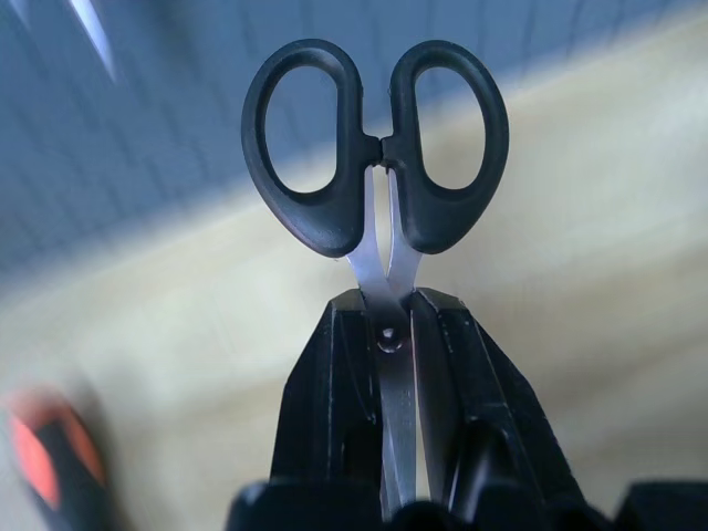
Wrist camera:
1. What distance separates point (104,465) from the camera?
8.4 inches.
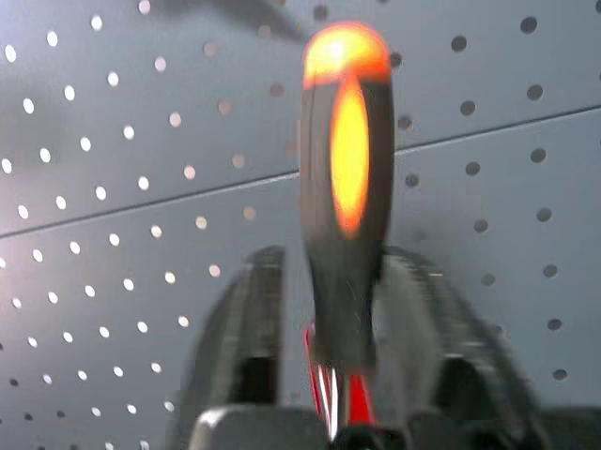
2. What distance separates the screwdriver at (345,187) from the camera?
3.5 inches.
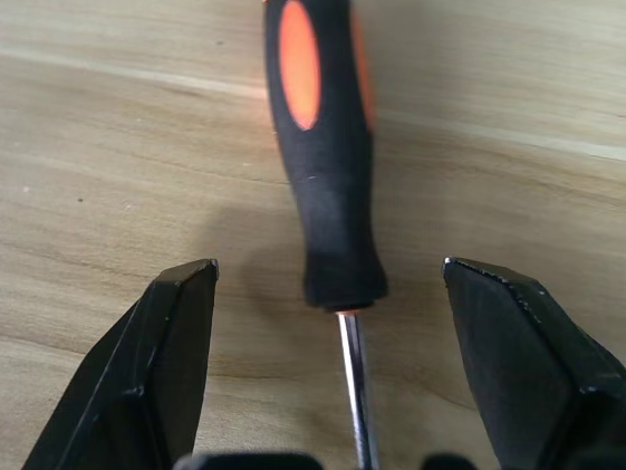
3. What distance separates the slim screwdriver at (319,156) from the camera?
4.2 inches.
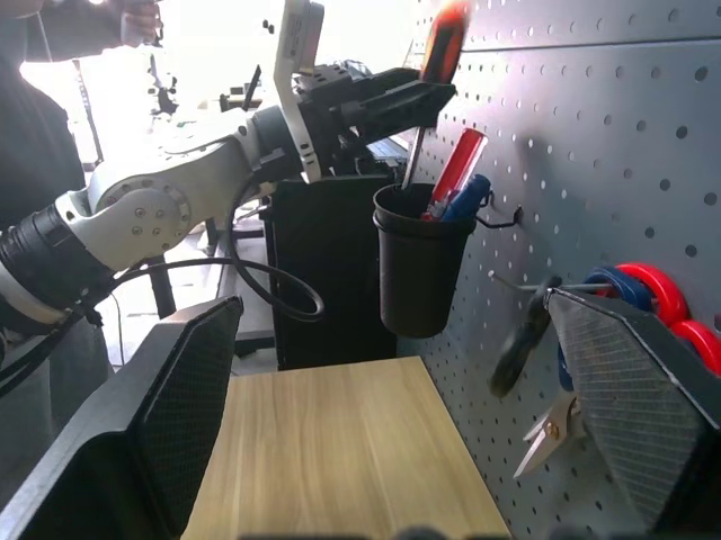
4. What distance separates point (513,72) from the camera?
13.4 inches.
